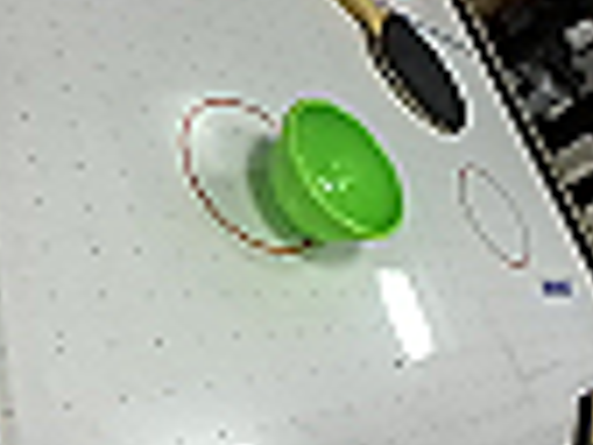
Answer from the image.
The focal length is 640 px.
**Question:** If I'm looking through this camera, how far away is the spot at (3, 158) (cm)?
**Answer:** 33.6 centimeters

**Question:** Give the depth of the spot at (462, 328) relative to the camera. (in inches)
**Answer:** 21.3 inches

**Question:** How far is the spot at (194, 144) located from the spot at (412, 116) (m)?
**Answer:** 0.316 meters

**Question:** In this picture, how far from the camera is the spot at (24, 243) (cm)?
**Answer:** 32.0 centimeters

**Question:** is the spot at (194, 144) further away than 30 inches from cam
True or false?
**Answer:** False

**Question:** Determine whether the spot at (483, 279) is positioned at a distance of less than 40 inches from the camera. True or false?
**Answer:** True

